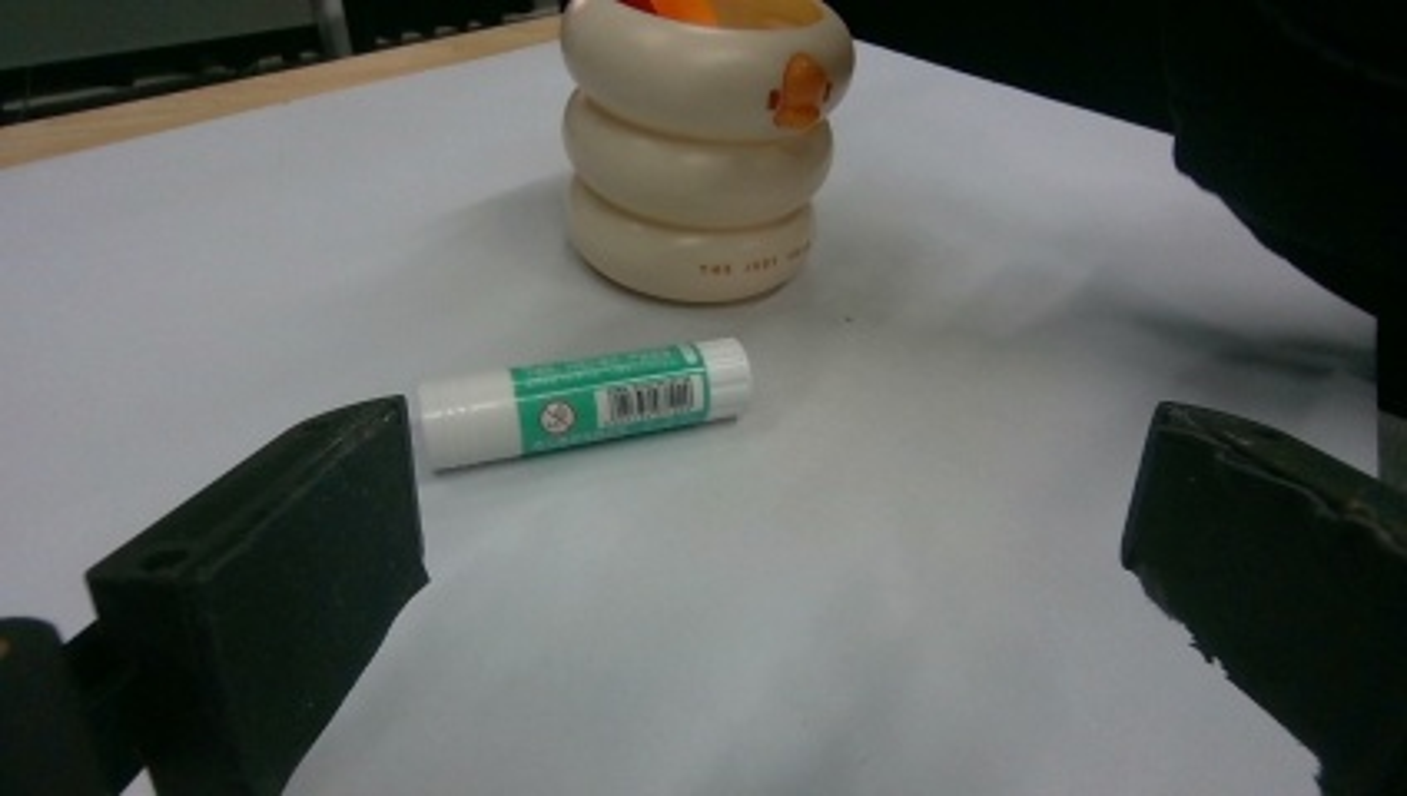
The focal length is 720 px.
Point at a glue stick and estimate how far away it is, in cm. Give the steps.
Position in the image: (525, 409)
Opposite edges: (578, 359), (592, 441)
Span in the image = √((592 − 578)² + (441 − 359)²) = 83 px
Actual span ≈ 2.4 cm
Distance = focal length × actual span / span in the image = 720 × 2.4 / 83 = 20.8 cm
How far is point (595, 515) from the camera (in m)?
0.200
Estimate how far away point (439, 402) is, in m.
0.193
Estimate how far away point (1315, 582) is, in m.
0.066
